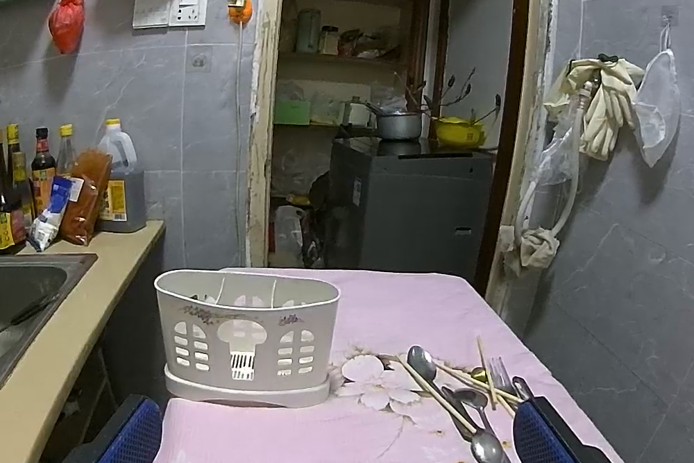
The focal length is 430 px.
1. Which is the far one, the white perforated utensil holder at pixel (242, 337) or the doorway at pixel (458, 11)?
doorway
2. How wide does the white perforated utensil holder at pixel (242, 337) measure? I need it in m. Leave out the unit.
0.173
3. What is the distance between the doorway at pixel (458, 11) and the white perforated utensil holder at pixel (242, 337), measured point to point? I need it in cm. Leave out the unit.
194.1
